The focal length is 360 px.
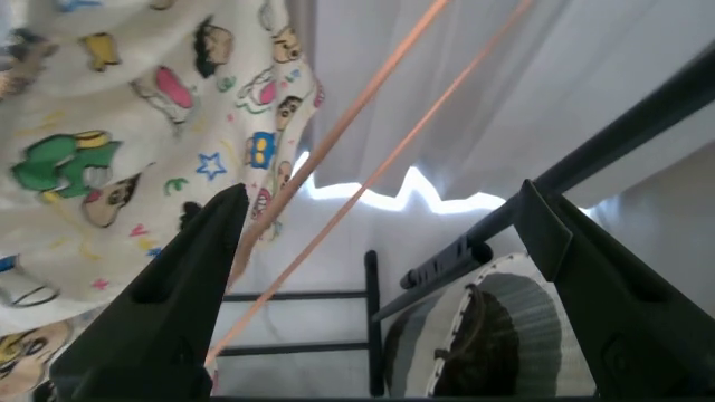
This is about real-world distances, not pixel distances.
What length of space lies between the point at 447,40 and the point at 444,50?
0.023m

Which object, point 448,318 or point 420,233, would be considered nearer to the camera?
point 448,318

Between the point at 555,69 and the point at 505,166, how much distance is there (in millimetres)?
410

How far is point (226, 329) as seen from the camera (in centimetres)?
103.2

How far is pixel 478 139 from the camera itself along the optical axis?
989 mm

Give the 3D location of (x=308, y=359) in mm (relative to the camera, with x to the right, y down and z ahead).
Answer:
(-137, 456, 1030)

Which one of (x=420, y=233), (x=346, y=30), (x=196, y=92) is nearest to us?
(x=196, y=92)

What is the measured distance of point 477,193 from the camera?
50.37 inches

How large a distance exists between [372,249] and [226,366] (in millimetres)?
549

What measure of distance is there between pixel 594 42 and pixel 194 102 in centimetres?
75.6

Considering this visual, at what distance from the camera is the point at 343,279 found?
1.142m

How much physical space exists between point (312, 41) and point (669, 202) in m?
1.165

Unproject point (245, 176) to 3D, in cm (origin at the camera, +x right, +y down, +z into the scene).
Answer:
(-10.8, -2.3, 35.1)

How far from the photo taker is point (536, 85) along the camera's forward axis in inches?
31.40

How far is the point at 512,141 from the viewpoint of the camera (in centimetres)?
100.4

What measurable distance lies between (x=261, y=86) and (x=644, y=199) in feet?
4.359

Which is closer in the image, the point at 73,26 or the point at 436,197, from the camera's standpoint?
the point at 73,26

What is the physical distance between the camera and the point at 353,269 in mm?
1155

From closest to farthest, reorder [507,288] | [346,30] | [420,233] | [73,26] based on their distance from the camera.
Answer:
[73,26]
[346,30]
[507,288]
[420,233]

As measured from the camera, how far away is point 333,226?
117.6 centimetres

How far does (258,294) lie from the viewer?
108.6 cm

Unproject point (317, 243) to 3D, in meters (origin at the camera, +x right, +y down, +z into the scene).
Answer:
(-0.125, 0.140, 1.161)

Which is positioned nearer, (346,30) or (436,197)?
(346,30)
